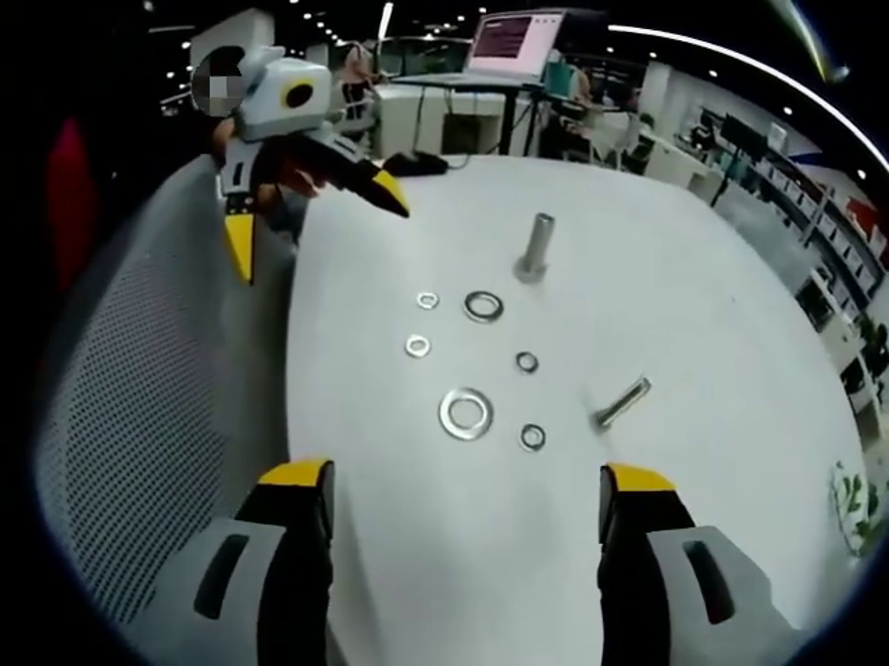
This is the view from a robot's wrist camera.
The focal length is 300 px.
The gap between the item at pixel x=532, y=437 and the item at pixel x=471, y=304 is 0.091 metres.
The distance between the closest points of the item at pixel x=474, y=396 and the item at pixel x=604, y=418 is 0.075 metres.
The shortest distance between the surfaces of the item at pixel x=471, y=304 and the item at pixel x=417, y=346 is 0.044 metres.
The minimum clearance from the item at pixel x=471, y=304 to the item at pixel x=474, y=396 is 0.064 metres.
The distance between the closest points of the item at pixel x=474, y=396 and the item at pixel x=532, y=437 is 0.020 metres.
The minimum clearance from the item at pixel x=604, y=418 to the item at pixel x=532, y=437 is 0.042 metres.
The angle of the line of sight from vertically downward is 39 degrees.
